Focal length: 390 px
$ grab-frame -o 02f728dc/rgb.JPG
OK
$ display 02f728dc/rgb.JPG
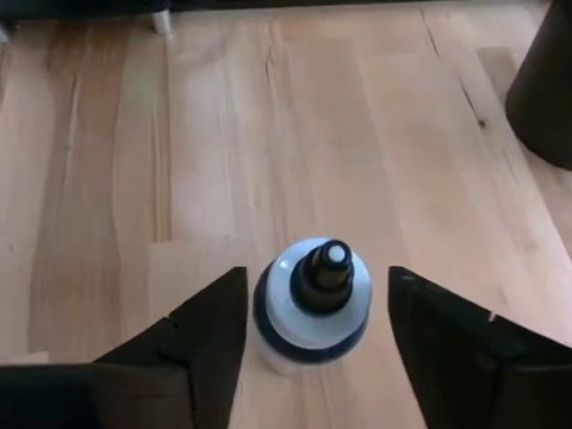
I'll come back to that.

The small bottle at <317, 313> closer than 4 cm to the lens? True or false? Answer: False
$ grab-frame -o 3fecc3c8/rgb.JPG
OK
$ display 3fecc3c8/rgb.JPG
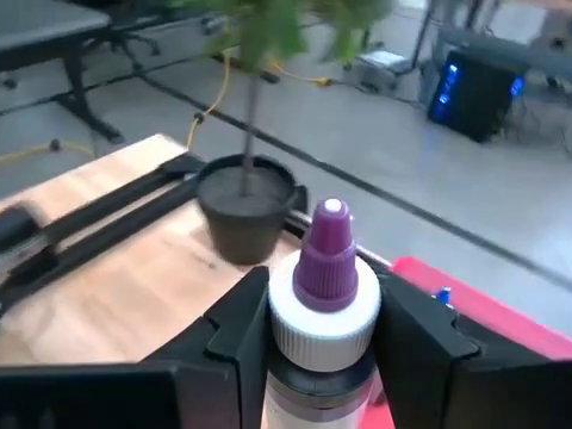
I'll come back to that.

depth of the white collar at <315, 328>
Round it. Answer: 9 cm or so.
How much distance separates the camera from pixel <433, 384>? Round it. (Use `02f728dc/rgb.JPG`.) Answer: 8 cm.
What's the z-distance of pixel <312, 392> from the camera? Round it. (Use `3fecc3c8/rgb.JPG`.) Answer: Roughly 9 cm.
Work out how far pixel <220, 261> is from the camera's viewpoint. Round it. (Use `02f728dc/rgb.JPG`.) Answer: Maybe 20 cm.
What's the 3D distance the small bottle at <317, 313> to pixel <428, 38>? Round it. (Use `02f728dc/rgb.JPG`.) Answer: Roughly 25 cm in a straight line.
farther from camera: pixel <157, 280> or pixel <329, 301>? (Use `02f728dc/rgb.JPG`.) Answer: I think pixel <157, 280>.
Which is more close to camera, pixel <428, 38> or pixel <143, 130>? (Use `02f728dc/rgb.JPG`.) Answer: Closer: pixel <143, 130>
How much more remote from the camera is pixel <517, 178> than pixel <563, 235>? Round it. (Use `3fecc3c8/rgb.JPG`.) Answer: Depth difference is 36 cm.
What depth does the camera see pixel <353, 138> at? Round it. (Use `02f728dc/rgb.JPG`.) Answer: That's 23 cm.
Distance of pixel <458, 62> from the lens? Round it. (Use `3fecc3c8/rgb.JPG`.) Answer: It's about 246 cm away.
